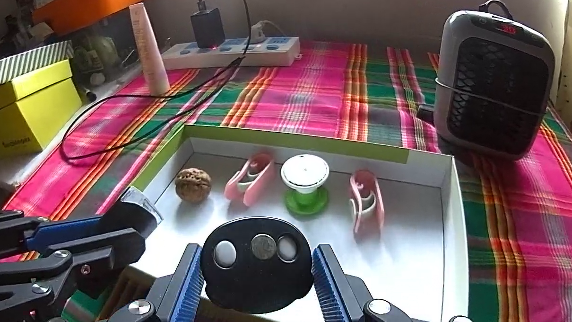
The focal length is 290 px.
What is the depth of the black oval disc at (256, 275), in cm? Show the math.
True size ≈ 4.1 cm
Endpoints: (252, 217), (260, 314)
Size in pixels = √((260 − 252)² + (314 − 217)²) = 97 px
Depth = focal length × true size ÷ size in pixels = 290 × 4.1 ÷ 97 = 12.3 cm
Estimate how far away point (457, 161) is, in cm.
22.6
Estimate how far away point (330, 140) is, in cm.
22.3
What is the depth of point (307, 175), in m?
0.201
